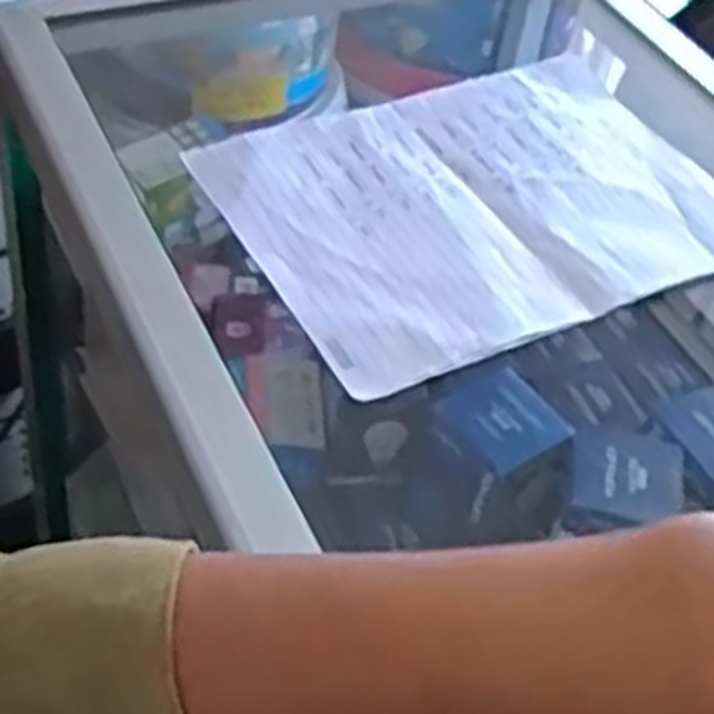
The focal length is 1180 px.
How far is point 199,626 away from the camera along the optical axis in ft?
0.737

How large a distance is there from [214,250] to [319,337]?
32.1cm

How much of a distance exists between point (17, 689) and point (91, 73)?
94.3cm

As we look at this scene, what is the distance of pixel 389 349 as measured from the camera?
1.669 feet

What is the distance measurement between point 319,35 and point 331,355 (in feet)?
2.496

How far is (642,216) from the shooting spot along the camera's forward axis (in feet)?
1.972

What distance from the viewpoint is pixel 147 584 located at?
0.761 feet

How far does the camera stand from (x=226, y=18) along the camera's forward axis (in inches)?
28.28

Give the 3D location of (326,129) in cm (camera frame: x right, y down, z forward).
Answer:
(-1.7, -12.1, 61.9)

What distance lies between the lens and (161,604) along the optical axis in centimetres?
22.8

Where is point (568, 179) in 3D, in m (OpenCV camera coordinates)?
(0.109, -0.092, 0.611)

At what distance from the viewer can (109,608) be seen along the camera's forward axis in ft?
0.753

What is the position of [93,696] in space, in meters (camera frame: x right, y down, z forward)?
(-0.049, 0.063, 0.222)

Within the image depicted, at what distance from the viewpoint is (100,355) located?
3.829 ft

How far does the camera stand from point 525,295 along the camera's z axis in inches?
21.37
